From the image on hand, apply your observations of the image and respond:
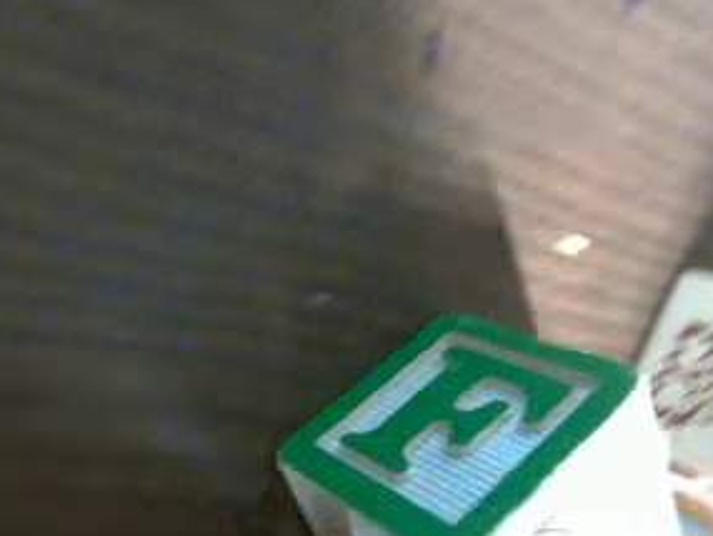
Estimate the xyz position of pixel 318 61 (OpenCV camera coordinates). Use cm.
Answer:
(-0.4, -2.2, 8.8)

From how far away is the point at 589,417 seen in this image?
81 mm

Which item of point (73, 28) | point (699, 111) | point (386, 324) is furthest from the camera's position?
point (699, 111)

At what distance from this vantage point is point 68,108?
0.236 ft

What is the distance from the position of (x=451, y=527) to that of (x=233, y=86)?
0.156 feet

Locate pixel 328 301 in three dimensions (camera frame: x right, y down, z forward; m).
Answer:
(-0.003, 0.004, 0.094)

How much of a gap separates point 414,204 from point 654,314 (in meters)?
0.057

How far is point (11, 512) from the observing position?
7.4 centimetres

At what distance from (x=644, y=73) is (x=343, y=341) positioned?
62 millimetres

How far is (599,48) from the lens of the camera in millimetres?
115

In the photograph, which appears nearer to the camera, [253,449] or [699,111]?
[253,449]

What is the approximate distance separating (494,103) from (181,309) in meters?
0.048

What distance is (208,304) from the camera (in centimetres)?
8.4

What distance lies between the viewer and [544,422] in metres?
0.082

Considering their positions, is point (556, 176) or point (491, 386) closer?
point (491, 386)

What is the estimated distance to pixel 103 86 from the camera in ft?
0.242

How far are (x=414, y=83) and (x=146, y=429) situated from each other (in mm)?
49

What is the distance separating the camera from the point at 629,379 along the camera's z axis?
0.275ft

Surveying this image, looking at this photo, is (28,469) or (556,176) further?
(556,176)

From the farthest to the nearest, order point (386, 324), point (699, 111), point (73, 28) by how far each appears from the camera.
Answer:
1. point (699, 111)
2. point (386, 324)
3. point (73, 28)

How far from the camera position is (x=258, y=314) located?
8.8cm

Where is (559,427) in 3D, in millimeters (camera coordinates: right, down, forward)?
(20, 16, 81)
